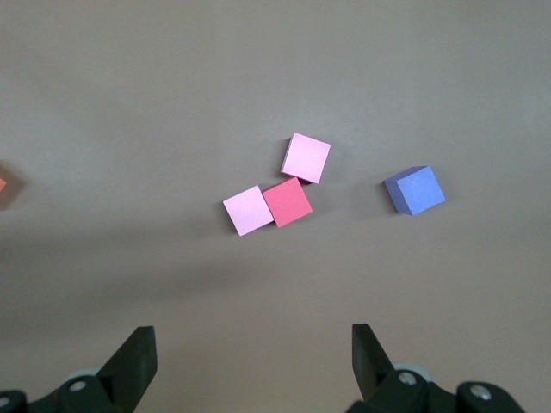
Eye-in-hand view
Input: So how far away from us is the surface at <110, 251> in this picture? (Unit: mm) A rough figure will do. Number only.
Output: 571
Input: So how far away from us is the surface at <162, 315> in this picture? (Unit: mm) A rough figure will do. Number only.
Output: 584
Input: So how far away from us is the surface at <204, 86> in this picture? (Unit: mm) A rough figure will do. Number only.
Output: 551
Input: So how far away from us is the surface at <43, 278> in this picture? (Unit: mm) A rough figure will do. Number only.
Output: 570
Input: So how far away from us is the surface at <148, 337> in this picture? (Unit: mm) A rough figure will do. Number only.
Output: 139
Input: So how far away from us is the surface at <69, 47> in this picture? (Unit: mm) A rough figure will do. Number only.
Output: 537
